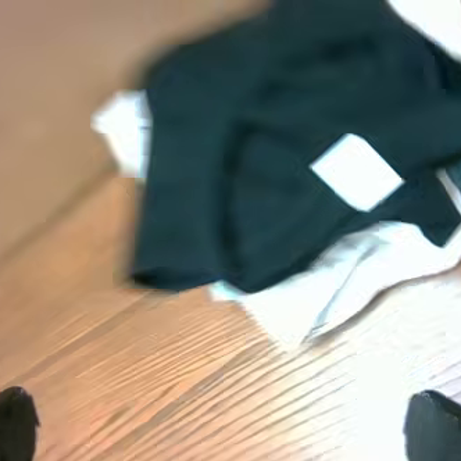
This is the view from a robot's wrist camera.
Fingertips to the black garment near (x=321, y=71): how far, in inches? About 8.7 in from the black garment near (x=321, y=71).
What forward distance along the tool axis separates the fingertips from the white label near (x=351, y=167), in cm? 16.5 cm ahead.
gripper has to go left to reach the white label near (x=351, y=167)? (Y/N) N
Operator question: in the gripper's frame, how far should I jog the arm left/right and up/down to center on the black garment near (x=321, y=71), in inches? Move the gripper 2.3 in right and 2.2 in up.
